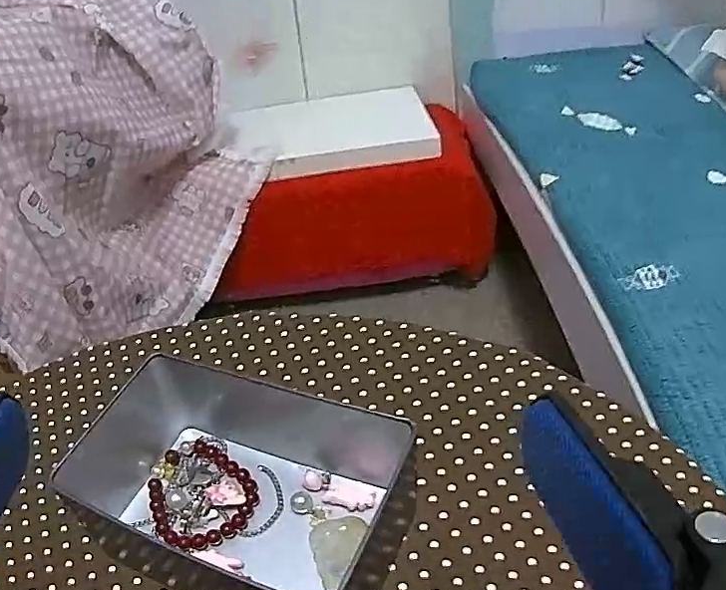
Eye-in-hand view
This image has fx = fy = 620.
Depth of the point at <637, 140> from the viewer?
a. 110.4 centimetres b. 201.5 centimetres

a

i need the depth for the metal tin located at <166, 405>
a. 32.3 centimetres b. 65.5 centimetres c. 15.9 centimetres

a

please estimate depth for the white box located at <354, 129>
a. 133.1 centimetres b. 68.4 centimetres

a

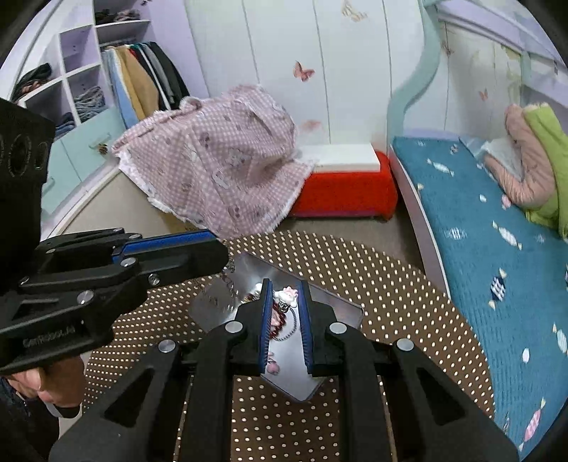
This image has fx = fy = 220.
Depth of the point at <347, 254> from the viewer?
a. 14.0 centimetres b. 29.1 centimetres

b

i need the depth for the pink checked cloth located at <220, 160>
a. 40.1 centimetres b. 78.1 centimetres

b

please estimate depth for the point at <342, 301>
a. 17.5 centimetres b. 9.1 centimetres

a

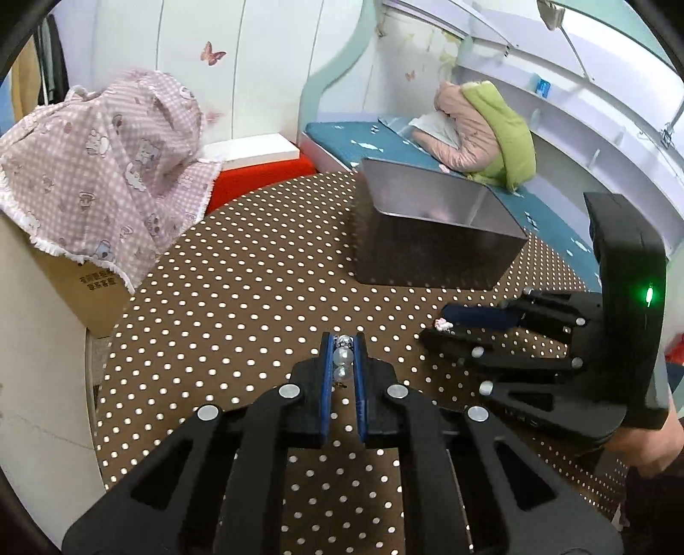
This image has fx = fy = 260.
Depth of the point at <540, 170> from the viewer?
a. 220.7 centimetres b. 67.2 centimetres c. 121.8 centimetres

c

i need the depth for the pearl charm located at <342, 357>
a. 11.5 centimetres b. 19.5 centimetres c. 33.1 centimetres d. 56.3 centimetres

a

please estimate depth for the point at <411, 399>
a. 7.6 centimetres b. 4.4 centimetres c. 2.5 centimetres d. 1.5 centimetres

a

